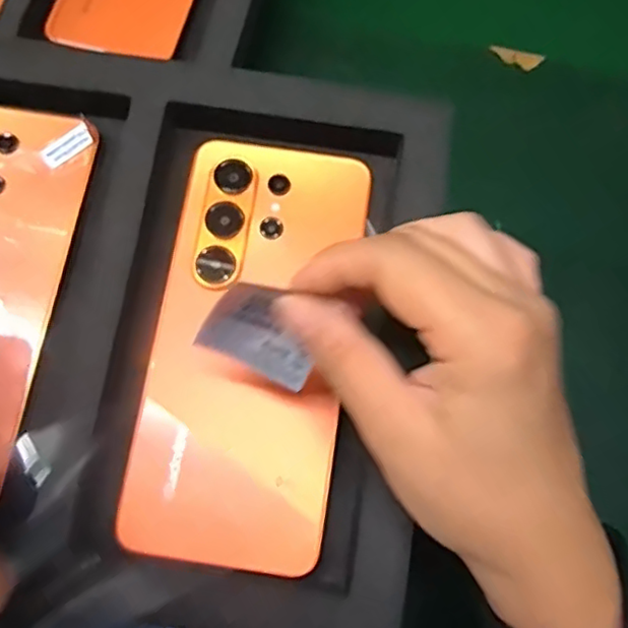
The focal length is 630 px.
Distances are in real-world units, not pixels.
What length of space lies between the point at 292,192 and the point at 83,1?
20.7 centimetres

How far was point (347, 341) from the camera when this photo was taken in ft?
0.627

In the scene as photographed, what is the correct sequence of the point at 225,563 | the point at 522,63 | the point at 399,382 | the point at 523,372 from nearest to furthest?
the point at 523,372 < the point at 399,382 < the point at 225,563 < the point at 522,63

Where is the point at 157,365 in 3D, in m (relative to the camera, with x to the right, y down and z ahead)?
(-0.062, 0.020, 0.250)

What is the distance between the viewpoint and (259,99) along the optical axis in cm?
26.8

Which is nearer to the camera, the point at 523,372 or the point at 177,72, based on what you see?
the point at 523,372

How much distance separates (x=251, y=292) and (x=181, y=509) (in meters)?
0.095

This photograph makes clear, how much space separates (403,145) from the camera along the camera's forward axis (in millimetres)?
268

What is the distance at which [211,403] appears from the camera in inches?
9.93

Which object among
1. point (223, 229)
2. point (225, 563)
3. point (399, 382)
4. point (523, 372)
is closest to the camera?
point (523, 372)

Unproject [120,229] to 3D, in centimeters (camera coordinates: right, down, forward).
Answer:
(-7.8, -3.4, 25.5)

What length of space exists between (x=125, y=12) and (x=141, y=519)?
30.1cm

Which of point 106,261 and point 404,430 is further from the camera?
point 106,261

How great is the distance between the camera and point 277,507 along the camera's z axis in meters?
0.243

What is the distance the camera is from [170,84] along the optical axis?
10.58 inches

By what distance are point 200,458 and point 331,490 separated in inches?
2.06

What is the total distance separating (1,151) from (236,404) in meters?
0.152

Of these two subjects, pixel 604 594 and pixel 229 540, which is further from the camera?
pixel 229 540

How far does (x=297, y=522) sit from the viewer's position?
240mm

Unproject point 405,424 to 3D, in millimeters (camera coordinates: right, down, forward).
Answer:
(26, 32, 182)

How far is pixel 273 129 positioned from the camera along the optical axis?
0.268 metres

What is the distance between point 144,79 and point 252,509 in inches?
7.23

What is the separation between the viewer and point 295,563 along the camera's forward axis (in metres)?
0.235
